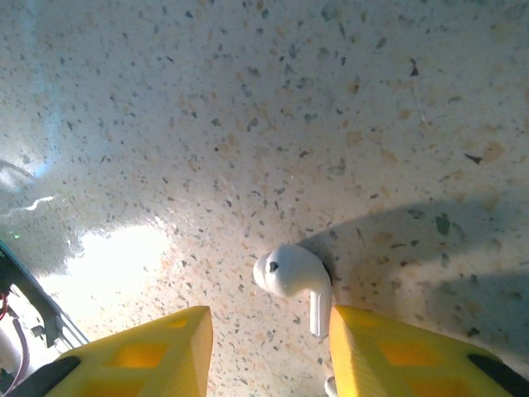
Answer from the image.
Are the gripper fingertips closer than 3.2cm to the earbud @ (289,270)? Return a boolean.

True

